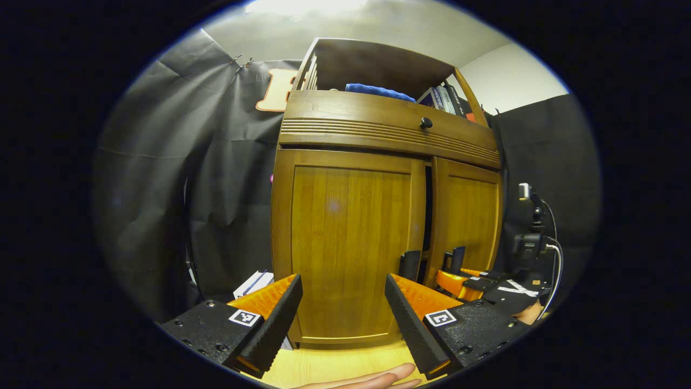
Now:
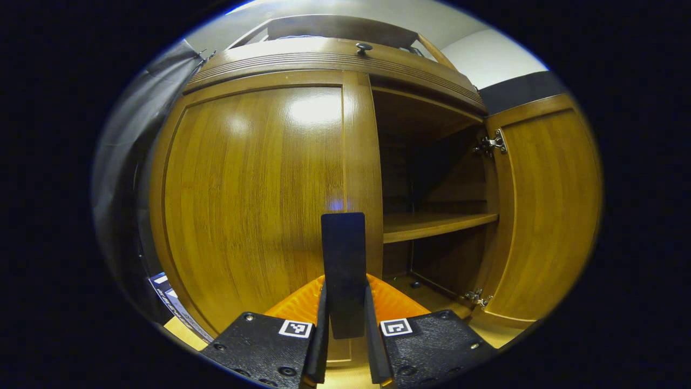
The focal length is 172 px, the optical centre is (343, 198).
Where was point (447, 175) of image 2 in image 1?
hidden
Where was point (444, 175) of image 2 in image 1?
hidden
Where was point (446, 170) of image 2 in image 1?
hidden
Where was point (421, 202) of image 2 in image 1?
hidden
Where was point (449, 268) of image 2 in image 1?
hidden
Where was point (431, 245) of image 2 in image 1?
hidden
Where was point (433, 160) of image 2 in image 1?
hidden
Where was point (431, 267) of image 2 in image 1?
hidden
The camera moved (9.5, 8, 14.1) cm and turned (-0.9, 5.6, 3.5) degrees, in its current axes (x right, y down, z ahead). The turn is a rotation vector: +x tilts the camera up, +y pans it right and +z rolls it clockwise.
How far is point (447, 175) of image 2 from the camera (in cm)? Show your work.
Same point in image 1: hidden, so can't triangulate
Depth by eye ≈ 38.5 cm
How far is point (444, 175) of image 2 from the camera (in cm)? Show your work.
Same point in image 1: hidden, so can't triangulate
Depth by eye ≈ 39.6 cm
